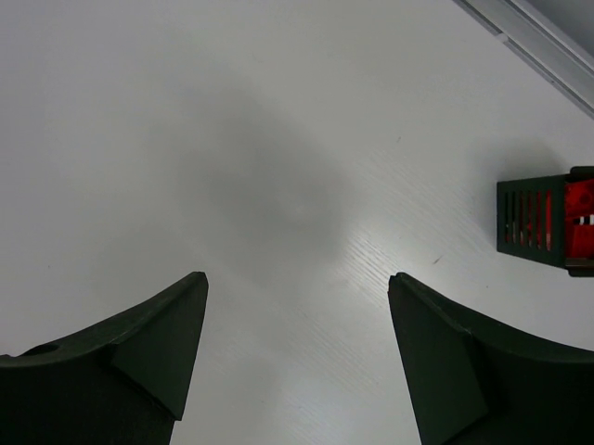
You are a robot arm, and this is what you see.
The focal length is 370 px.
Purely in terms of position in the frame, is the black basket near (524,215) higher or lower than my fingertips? higher
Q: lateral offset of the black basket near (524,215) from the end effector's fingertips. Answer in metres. right by 0.205 metres
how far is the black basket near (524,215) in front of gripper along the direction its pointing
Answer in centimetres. 14.0 centimetres
